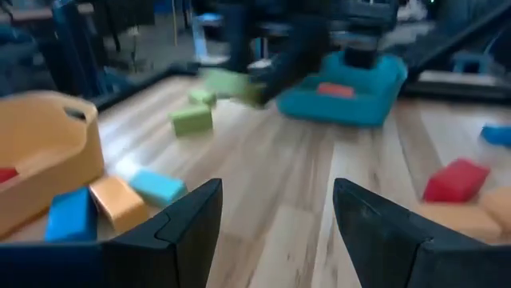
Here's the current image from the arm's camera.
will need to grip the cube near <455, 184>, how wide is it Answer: Around 6 cm across.
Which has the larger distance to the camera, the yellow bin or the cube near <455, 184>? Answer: The yellow bin, it's more distant.
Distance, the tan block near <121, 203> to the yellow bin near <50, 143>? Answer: The distance is about 20 cm.
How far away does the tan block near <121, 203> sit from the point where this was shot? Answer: Estimated at 23 cm.
